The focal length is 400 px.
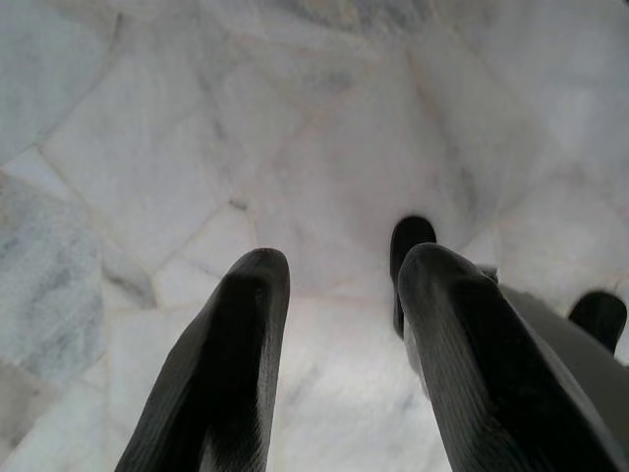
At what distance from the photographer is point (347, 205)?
0.645 metres

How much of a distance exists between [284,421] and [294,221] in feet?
1.117

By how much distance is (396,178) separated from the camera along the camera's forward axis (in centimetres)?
63.4

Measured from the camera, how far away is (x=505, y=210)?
0.620 m

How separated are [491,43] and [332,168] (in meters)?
0.310

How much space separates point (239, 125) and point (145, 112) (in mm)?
168

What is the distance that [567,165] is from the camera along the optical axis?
0.608 m

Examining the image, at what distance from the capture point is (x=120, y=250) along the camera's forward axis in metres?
0.697

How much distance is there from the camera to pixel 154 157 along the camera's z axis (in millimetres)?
682

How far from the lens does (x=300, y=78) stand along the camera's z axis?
64.5 centimetres

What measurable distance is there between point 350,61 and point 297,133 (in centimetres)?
14.1

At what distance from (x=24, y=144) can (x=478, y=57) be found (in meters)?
0.791

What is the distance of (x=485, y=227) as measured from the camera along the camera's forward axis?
24.59 inches

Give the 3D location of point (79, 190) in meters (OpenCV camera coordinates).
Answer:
(-0.422, -0.081, 0.702)

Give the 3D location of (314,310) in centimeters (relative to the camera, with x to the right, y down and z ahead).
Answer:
(-0.5, 12.3, 66.0)

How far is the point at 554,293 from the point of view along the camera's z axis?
2.028 ft

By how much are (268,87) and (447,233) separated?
0.375 metres

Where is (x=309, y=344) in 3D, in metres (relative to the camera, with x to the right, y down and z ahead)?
(-0.013, 0.182, 0.664)
